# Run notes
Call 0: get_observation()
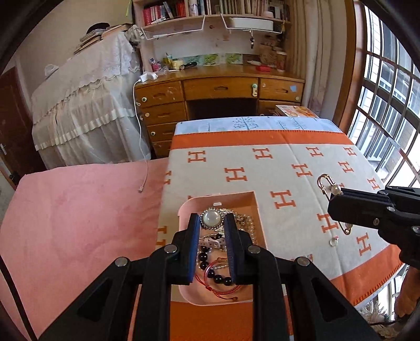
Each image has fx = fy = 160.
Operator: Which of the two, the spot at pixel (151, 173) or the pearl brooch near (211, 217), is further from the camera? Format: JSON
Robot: {"result": "spot at pixel (151, 173)"}
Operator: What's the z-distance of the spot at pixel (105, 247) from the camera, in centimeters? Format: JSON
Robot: {"result_cm": 39.1}
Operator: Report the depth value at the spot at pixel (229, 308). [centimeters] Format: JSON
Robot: {"result_cm": 18.7}
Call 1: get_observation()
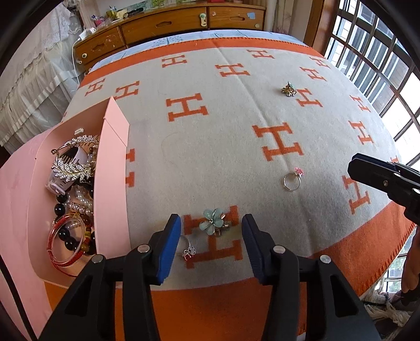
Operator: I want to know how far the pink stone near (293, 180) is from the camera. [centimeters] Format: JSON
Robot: {"result_cm": 13.8}
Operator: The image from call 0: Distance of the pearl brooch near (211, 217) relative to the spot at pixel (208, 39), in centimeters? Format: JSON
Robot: {"result_cm": 156.1}
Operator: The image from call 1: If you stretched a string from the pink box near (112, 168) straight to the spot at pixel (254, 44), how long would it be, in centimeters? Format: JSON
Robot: {"result_cm": 38.8}
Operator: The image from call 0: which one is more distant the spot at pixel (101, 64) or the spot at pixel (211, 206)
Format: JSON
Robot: {"result": "spot at pixel (101, 64)"}
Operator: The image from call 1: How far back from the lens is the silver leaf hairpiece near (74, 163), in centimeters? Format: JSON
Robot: {"result_cm": 11.6}
